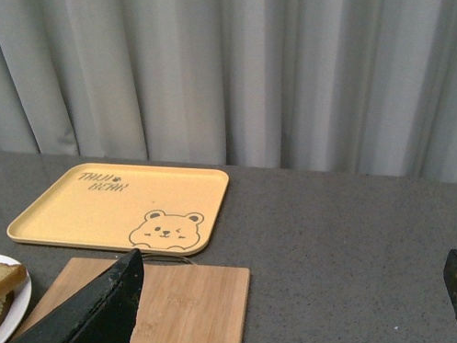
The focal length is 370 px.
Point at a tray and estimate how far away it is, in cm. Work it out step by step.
Position in the image: (99, 208)
Opposite edges: (31, 203), (217, 213)
Span in pixels = sqrt((217 - 31)^2 + (213 - 203)^2) = 186 px
True span ≈ 31.1 cm
Depth = focal length * true span / span in pixels = 370 * 31.1 / 186 = 61.9 cm
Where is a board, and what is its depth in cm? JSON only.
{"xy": [182, 320], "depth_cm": 40.1}
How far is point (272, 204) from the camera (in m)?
0.619
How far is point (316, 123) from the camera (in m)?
0.690
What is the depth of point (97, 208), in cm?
60.7
